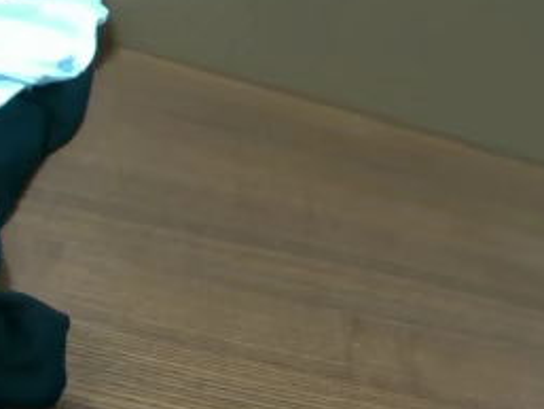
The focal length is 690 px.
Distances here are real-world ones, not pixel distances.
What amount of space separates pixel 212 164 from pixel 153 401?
0.210 m

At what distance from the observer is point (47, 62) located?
0.500m

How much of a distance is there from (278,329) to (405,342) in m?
0.075

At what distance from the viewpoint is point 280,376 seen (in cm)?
33.8

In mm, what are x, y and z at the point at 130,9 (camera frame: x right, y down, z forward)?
(-121, -167, 585)

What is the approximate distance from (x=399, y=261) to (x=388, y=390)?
116 millimetres

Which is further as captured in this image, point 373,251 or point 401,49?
point 401,49

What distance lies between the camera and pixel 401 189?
52.9 centimetres

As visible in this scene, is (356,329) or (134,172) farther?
(134,172)

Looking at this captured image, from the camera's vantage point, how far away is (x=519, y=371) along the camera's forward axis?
1.288ft

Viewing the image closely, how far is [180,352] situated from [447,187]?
0.301 metres

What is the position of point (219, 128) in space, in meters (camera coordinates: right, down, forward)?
(-0.040, -0.059, 0.525)

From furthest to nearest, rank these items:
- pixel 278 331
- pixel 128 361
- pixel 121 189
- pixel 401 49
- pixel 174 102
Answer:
pixel 401 49 > pixel 174 102 > pixel 121 189 > pixel 278 331 > pixel 128 361

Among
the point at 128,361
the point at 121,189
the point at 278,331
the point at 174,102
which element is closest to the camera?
the point at 128,361

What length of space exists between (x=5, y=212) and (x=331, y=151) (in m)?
0.263

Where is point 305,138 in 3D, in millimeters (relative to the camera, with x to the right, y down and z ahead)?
(28, -53, 554)

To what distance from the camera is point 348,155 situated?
55.1 centimetres

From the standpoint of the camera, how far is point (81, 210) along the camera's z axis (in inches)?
15.68

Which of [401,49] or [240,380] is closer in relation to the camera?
[240,380]

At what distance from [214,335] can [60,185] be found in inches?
5.45

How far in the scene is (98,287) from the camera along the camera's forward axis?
0.351 m

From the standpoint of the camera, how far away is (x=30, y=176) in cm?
40.8

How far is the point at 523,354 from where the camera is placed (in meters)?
0.407
